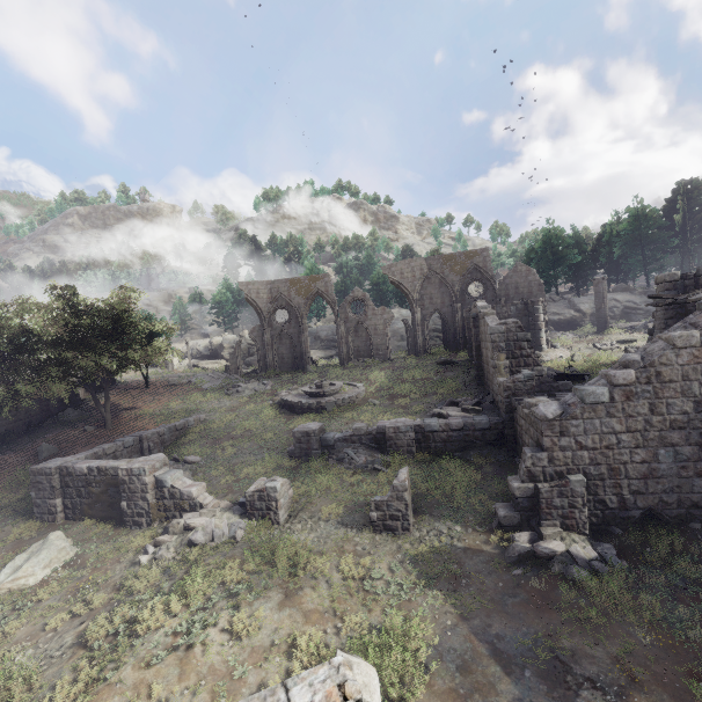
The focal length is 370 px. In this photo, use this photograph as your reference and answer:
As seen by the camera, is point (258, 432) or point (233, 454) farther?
point (258, 432)

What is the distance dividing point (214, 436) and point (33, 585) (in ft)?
36.7

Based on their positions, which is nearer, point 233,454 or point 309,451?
point 309,451

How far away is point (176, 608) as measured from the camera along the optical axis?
354 inches

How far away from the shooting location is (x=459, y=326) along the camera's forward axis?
121ft

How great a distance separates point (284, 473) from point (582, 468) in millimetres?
11875

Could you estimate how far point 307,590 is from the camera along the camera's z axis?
32.8 feet

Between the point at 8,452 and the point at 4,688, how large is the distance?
69.7ft

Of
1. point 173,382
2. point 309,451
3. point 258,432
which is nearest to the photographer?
point 309,451

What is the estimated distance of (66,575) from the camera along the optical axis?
12449 mm

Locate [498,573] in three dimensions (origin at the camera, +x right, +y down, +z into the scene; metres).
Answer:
(4.20, 6.37, 10.52)

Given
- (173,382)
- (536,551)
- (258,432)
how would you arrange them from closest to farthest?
(536,551) → (258,432) → (173,382)

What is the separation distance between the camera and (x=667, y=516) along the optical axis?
437 inches

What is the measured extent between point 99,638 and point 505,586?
34.1 feet

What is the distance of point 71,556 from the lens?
13359mm

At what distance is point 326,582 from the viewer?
10.3 meters

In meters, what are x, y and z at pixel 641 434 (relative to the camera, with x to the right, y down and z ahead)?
(8.65, 2.52, 11.11)

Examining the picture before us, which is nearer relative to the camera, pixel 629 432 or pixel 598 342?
pixel 629 432

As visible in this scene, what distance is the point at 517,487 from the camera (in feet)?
38.7

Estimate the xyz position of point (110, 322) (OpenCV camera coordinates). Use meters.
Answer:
(-15.48, -1.79, 23.74)

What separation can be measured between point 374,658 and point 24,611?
10878mm

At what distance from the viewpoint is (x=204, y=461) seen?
19532 mm

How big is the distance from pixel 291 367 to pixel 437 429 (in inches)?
971
